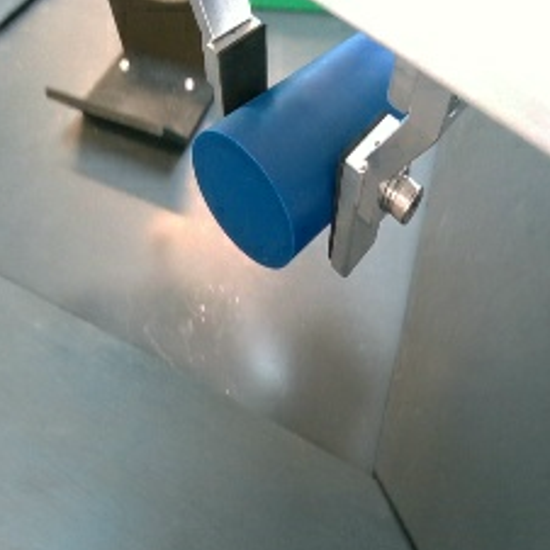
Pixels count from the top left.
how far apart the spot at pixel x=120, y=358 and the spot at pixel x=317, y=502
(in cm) 13.2 cm.
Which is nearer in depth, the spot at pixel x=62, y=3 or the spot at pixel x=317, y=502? The spot at pixel x=317, y=502.
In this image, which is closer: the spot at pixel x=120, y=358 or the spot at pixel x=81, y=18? The spot at pixel x=120, y=358.
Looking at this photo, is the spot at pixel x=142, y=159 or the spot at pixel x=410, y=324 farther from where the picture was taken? The spot at pixel x=142, y=159.
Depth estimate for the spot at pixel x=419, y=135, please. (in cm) 9.4 cm.
